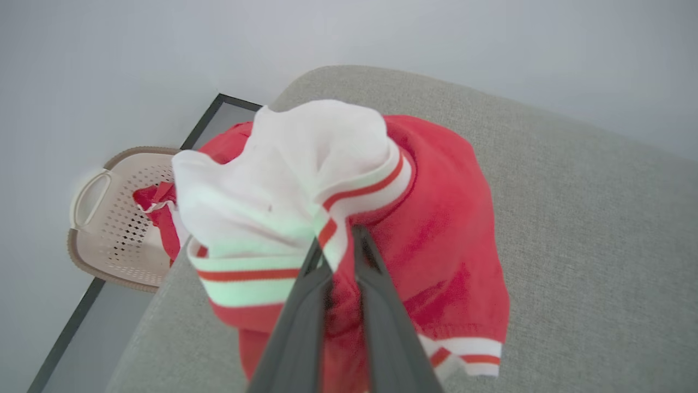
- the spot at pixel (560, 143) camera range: 232 millimeters
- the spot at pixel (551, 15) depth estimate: 286 millimeters
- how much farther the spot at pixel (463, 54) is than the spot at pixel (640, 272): 193 millimeters
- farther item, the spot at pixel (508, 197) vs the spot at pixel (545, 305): The spot at pixel (508, 197)
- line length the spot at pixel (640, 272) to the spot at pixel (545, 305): 80 millimeters
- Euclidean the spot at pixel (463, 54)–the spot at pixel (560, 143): 207 millimeters
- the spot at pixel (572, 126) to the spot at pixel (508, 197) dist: 109 millimeters
